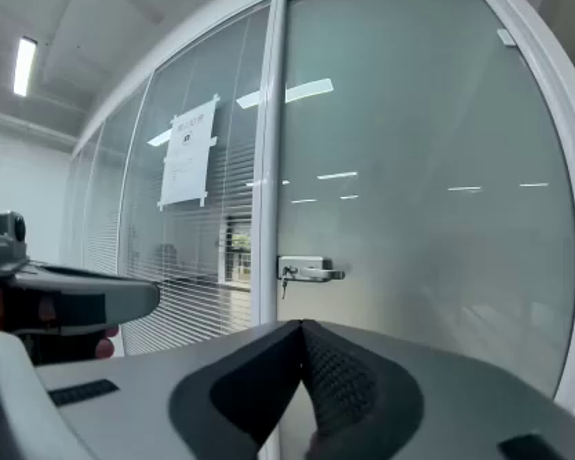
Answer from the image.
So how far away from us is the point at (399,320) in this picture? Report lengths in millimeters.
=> Approx. 483 mm.
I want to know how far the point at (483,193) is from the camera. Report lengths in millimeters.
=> Approx. 401 mm.
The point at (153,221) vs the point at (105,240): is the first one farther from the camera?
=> No.
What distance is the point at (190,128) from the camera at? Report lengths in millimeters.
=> Approx. 846 mm.
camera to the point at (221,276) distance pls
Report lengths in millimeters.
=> Approx. 726 mm.
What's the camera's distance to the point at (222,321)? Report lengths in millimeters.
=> Approx. 709 mm.
